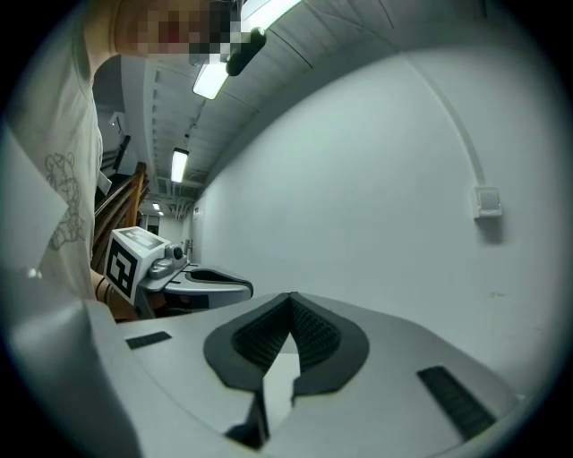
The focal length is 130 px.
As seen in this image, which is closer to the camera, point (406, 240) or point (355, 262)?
point (406, 240)

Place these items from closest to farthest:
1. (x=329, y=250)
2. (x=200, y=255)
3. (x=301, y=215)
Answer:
(x=329, y=250) → (x=301, y=215) → (x=200, y=255)

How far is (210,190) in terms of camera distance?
2017mm

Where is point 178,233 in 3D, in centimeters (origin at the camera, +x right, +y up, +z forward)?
(-541.5, -25.9, 565.5)

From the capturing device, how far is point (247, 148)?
3.963ft

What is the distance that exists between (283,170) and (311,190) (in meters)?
0.274

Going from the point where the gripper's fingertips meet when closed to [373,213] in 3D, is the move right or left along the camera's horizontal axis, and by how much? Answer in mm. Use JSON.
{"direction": "right", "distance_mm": 302}

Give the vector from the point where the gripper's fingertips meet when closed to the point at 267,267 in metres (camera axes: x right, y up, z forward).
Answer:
(-0.121, -0.190, 0.709)

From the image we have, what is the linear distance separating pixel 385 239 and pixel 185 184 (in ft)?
11.086

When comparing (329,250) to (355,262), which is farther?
(329,250)

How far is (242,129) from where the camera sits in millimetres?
1415

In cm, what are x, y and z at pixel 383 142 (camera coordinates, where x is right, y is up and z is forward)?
(35.5, 31.6, 39.1)

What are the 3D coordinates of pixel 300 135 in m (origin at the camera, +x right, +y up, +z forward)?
(0.073, 0.543, 0.704)

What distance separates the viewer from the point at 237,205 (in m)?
1.194

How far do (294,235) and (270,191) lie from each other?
1.155ft

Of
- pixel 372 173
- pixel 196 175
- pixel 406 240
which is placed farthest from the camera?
pixel 196 175

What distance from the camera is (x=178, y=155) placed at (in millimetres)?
1316

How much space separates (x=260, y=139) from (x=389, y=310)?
136.8 cm

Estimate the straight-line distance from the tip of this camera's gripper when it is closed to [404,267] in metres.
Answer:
0.437

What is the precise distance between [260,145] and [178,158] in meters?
1.302

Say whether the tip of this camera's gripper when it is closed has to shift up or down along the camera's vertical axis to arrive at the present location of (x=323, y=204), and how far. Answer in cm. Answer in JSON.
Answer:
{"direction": "up", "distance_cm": 15.4}

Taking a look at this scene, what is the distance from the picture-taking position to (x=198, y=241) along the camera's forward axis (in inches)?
91.69

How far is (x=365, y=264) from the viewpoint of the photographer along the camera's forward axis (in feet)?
1.392

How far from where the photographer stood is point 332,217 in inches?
21.04

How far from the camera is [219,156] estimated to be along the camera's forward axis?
77.04 inches

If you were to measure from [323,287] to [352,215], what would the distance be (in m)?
0.317

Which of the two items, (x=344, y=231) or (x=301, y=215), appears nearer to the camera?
(x=344, y=231)
